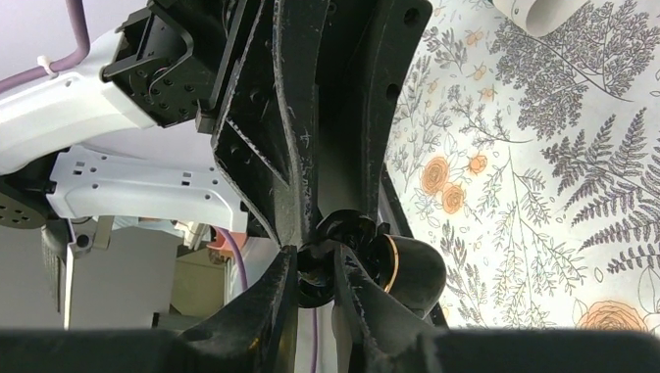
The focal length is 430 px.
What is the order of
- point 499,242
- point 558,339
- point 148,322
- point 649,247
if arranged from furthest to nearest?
point 148,322, point 499,242, point 649,247, point 558,339

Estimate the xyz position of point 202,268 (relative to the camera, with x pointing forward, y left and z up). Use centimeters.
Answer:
(287.6, 88.0, -56.8)

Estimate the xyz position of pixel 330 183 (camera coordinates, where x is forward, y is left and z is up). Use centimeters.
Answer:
(19.7, 0.0, 0.1)

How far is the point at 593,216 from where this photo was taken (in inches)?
10.87

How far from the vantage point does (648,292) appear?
238 millimetres

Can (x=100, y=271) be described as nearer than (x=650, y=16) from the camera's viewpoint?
No

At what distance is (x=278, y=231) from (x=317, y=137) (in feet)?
0.142

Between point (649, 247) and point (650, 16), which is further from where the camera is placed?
point (650, 16)

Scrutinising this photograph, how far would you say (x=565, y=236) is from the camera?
289 millimetres

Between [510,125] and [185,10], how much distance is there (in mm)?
265

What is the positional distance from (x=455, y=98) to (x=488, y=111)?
2.09 inches

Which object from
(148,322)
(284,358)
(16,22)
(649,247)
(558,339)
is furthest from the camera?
(148,322)

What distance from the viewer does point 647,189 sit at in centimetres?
25.3

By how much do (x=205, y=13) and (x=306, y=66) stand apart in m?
0.123

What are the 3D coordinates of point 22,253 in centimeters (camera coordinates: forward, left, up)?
(210.9, 158.7, -34.3)

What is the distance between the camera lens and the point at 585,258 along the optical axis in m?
0.273

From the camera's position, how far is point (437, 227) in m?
0.405

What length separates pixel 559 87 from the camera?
0.327 m

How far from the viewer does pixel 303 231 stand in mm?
160

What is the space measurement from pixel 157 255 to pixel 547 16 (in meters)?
2.567

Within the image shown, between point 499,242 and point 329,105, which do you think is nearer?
point 329,105

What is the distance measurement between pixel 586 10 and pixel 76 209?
479 mm

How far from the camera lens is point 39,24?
1.979 feet
